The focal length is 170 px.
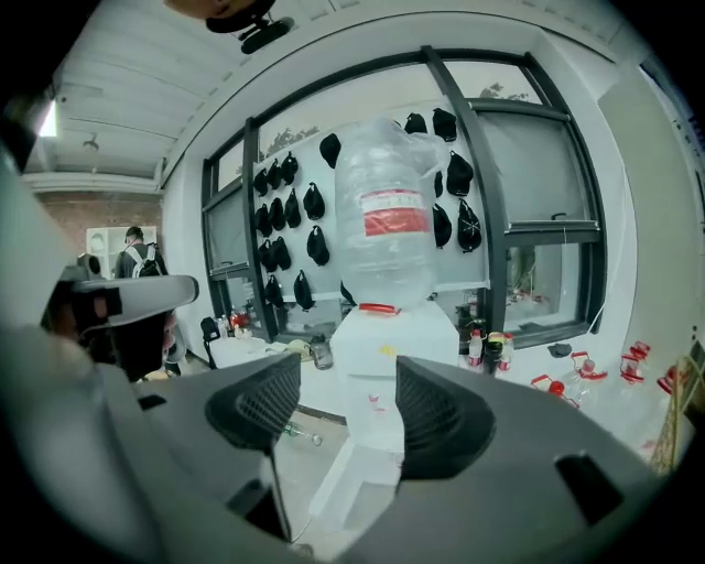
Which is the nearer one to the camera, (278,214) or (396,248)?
(396,248)

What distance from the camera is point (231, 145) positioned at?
136.6cm

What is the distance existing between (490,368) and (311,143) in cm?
178.6

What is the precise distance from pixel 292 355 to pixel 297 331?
56.75 inches

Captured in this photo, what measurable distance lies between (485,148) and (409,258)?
0.92 m

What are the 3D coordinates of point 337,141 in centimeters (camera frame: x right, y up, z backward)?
(-9.1, 89.6, -92.0)

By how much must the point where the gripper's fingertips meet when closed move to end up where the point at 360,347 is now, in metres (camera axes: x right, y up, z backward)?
(0.028, -0.109, -0.259)

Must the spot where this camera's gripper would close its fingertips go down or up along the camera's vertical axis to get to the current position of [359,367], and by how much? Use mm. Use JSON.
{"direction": "down", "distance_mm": 165}

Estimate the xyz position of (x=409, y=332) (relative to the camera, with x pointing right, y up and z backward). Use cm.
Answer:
(12.6, -12.0, -34.3)

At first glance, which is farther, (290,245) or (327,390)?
(290,245)

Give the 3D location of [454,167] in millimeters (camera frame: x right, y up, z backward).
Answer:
(564, 598, -730)

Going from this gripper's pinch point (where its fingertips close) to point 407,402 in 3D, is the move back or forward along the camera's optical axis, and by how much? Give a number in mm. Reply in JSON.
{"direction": "back", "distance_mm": 26}

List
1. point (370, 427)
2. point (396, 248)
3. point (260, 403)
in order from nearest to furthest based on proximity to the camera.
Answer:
1. point (260, 403)
2. point (396, 248)
3. point (370, 427)

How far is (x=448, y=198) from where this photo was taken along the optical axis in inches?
31.93

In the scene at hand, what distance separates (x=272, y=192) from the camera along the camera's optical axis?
119.8 cm

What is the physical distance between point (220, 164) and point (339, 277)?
2.08m

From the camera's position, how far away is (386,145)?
1.062ft

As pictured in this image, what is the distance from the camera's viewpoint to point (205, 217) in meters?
1.52

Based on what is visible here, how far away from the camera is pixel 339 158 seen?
0.39 metres

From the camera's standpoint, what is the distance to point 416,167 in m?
0.34

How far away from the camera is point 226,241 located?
1.43 metres

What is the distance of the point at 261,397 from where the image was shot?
62 millimetres

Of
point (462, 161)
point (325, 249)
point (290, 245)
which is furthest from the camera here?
point (290, 245)

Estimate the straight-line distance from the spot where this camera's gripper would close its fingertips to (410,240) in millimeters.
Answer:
309

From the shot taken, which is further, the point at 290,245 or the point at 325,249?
the point at 290,245

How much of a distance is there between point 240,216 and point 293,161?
695mm

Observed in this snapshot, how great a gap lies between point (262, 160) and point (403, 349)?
5.838 feet
